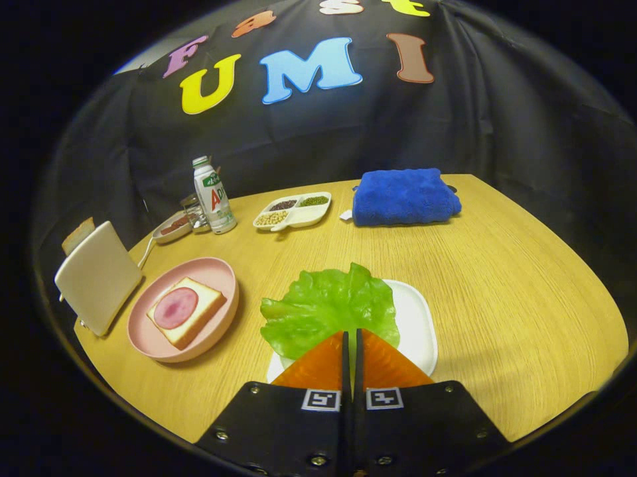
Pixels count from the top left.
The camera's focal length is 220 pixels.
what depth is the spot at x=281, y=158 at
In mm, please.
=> 739mm
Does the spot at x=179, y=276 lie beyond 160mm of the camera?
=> yes
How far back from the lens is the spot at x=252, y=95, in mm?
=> 612mm
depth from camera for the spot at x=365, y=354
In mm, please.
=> 104mm
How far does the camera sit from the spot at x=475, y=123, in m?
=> 0.510m
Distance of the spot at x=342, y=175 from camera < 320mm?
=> no
